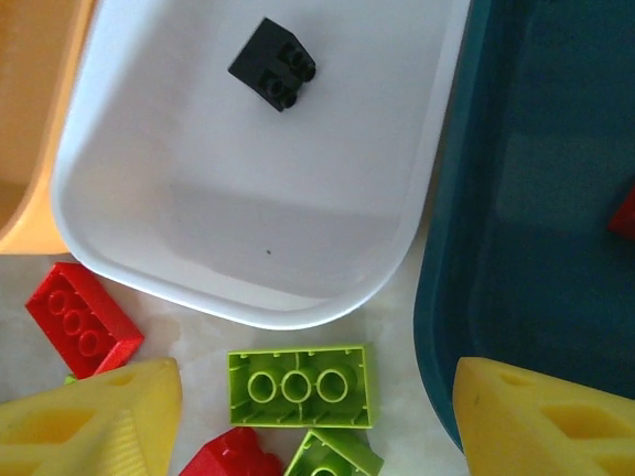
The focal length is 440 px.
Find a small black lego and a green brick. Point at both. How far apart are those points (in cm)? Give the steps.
Small black lego: at (272, 63), depth ≈ 19.9 cm
Green brick: at (299, 387), depth ≈ 18.6 cm
Offset across the image ≈ 14.4 cm
Depth offset = 19.9 - 18.6 = 1.3 cm
Total distance = sqrt(offset across the image^2 + depth offset^2) = sqrt(14.4^2 + 1.3^2) = 14.5 cm
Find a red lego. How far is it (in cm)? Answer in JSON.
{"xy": [93, 335], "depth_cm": 22.5}
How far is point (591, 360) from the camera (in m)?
0.164
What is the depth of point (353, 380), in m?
0.177
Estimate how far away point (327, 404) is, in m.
0.181
